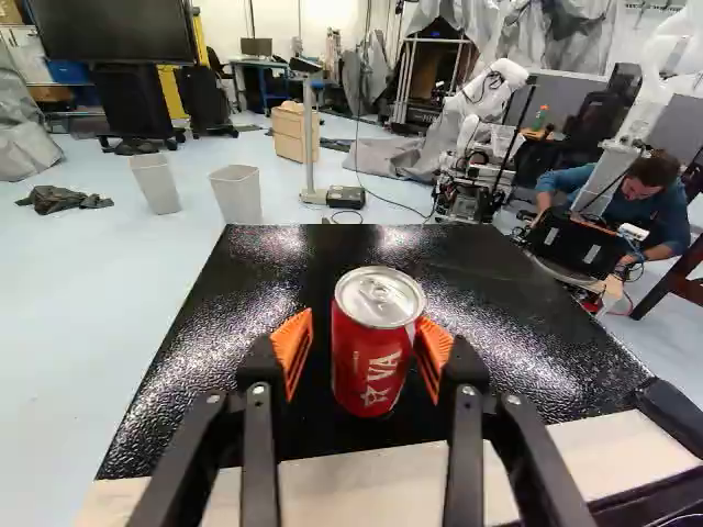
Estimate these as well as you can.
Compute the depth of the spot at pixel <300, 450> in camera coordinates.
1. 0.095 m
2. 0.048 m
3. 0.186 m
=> 3.
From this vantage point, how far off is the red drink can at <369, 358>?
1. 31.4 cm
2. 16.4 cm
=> 2.
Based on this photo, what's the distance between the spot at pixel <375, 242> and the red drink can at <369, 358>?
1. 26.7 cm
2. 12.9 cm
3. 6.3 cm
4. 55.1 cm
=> 1.
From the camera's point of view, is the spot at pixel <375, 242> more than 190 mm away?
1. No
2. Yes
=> 2.
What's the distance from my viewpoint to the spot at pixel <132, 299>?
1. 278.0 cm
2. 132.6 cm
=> 2.
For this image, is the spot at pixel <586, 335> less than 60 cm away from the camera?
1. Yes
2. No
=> 1.
